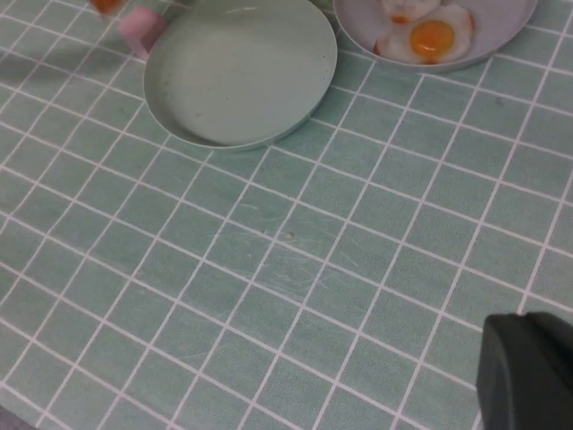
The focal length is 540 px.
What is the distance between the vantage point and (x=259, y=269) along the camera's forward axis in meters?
0.444

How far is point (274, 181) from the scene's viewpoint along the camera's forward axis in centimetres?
47.9

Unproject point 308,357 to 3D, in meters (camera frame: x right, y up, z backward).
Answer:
(0.016, -0.107, -0.404)

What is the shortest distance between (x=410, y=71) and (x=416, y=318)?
0.764 ft

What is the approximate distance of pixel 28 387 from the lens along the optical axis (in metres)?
0.442

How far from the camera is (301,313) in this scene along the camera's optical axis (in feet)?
1.378

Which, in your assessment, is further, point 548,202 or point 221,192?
point 221,192

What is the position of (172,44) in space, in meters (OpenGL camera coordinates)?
(-0.115, 0.171, -0.554)

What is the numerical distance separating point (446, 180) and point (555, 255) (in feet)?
0.333

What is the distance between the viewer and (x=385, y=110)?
488mm

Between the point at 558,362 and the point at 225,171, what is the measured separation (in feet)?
1.384

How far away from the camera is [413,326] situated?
39.7 centimetres

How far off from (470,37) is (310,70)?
0.485ft

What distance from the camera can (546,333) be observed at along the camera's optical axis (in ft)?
0.317

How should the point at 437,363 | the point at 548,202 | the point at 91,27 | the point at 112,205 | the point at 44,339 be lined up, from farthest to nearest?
the point at 91,27 → the point at 112,205 → the point at 44,339 → the point at 548,202 → the point at 437,363

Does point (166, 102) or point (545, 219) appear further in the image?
point (166, 102)

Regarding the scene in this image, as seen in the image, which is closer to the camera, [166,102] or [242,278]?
[242,278]

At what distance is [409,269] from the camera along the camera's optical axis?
0.418 meters

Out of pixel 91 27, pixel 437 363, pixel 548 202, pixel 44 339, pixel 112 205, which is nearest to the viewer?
pixel 437 363

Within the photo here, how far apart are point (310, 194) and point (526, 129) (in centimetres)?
18.8

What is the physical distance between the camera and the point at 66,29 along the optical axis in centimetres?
62.1

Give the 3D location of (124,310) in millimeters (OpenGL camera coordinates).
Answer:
(-134, -79, -454)

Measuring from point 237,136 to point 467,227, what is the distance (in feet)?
0.723
